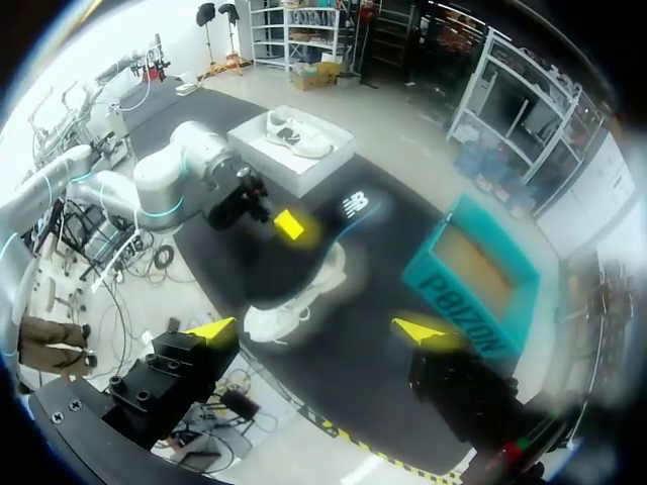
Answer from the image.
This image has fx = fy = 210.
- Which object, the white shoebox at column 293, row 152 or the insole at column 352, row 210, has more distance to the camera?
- the white shoebox
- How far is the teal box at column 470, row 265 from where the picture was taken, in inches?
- roughly 21.8 inches
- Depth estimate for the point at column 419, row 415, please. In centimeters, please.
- roughly 36.6 centimeters
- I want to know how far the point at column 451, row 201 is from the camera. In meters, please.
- roughly 1.720 meters
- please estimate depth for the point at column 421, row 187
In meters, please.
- roughly 1.778 meters
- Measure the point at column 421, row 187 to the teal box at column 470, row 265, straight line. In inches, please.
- roughly 57.0 inches
